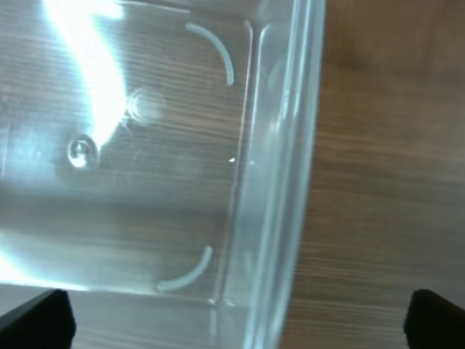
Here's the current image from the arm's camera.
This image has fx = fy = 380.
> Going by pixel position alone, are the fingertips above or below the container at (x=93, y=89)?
The fingertips appear below the container at (x=93, y=89) in the picture.
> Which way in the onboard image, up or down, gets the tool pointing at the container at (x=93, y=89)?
Up from the camera's view.
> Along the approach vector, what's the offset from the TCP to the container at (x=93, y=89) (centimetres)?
Looks like 12.9 cm.
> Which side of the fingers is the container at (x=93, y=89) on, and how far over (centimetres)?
Close to 7.9 cm left.
